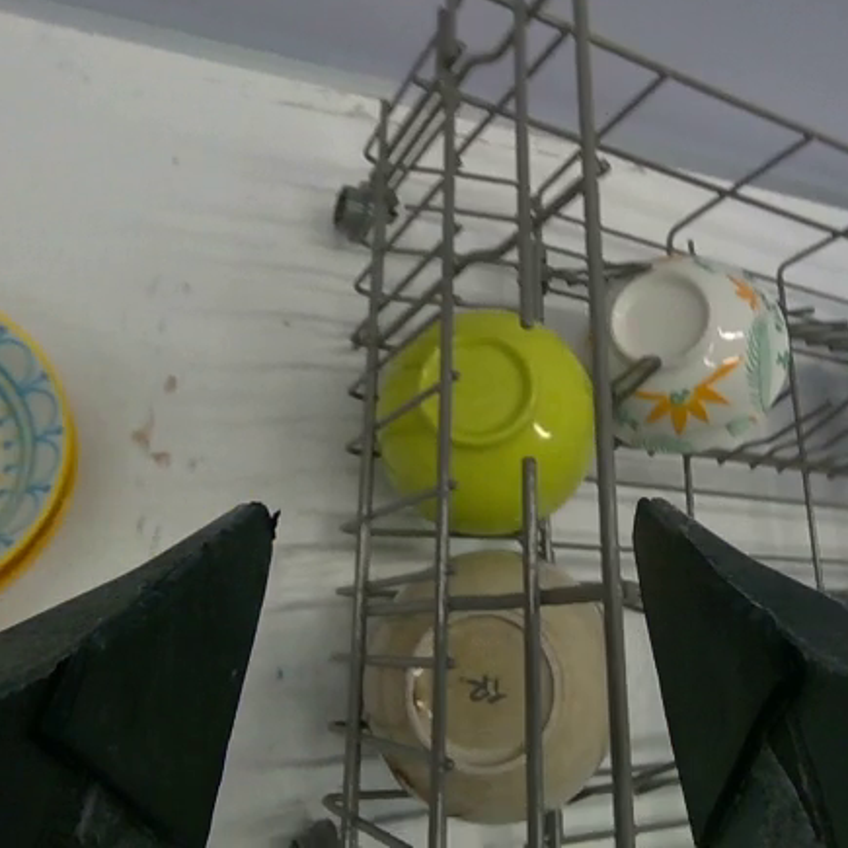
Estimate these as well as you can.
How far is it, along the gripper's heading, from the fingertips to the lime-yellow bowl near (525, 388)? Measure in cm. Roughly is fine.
About 13 centimetres along the axis.
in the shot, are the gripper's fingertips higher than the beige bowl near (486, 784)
Yep.
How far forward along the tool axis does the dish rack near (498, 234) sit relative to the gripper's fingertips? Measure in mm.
Estimated 321 millimetres.
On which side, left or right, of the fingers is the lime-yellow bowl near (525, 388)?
Should be right.
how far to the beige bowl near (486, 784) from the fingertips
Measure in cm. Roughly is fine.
Close to 18 centimetres.
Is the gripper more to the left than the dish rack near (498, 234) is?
Yep
